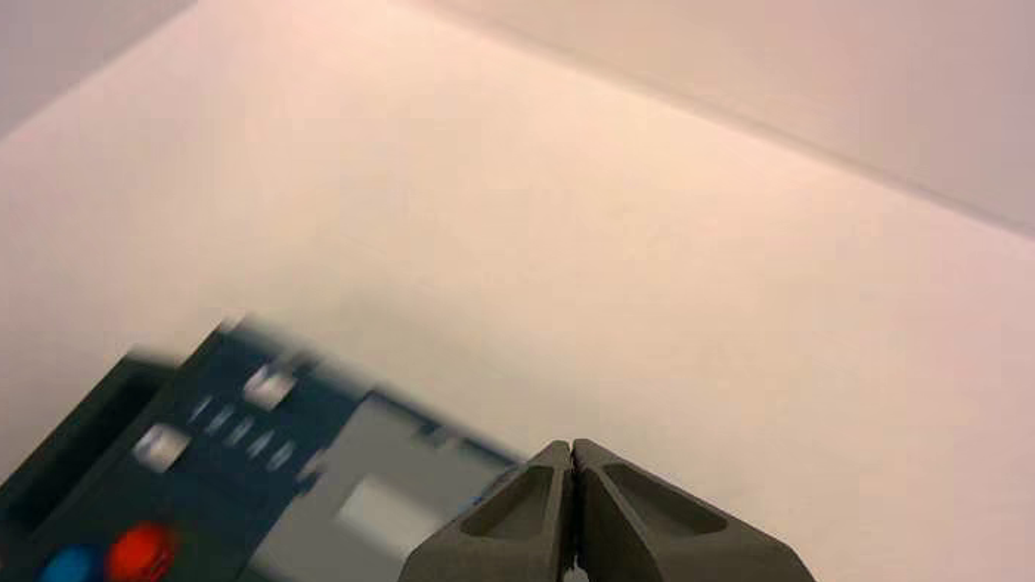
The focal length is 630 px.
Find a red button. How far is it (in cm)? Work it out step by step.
Position in the image: (141, 556)
Opposite edges: (120, 535), (162, 577)
Span in pixels = sqrt((162 - 120)^2 + (577 - 535)^2) = 59 px
Physical span: about 3.1 cm
Distance = focal length * physical span / span in pixels = 630 * 3.1 / 59 = 33.1 cm
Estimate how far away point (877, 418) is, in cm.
42.9
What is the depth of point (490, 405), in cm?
44.8
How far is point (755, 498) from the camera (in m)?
0.406
